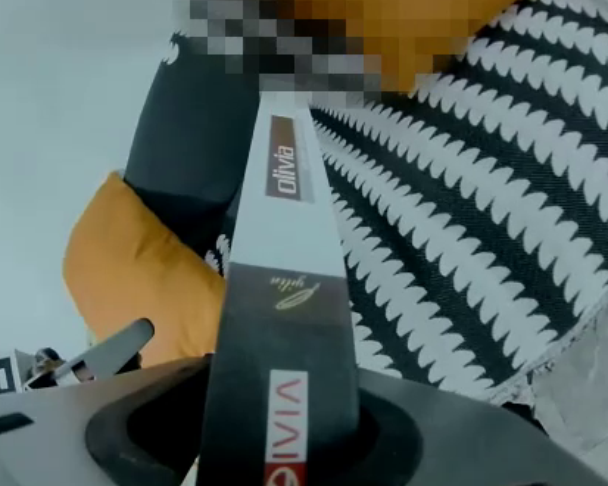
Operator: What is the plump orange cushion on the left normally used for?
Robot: Leaning or resting on
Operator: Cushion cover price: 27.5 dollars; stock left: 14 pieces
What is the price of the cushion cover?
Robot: The cushion cover costs 27.5 dollars.
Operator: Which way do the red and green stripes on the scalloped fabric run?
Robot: The scalloped stripes on the fabric are black and white, not red and green.
Operator: what depth is the surface at column 396, row 237 at
Give it in centimetres. No need to be exact. Reply in plain English.
Robot: 22 cm.
Operator: Estimate the camera's range to the surface at column 446, row 199. Give it in centimetres. No need to be exact. Reply in plain English.
Robot: 19 cm.
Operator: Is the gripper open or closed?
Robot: The tips of the gripper can't be made out clearly, so it isn't possible to say.
Operator: Is it the spot at pixel column 278, row 310 or the surface at column 147, row 171 that's farther from the camera? Reply in plain English.
Robot: The farther one is the surface at column 147, row 171.
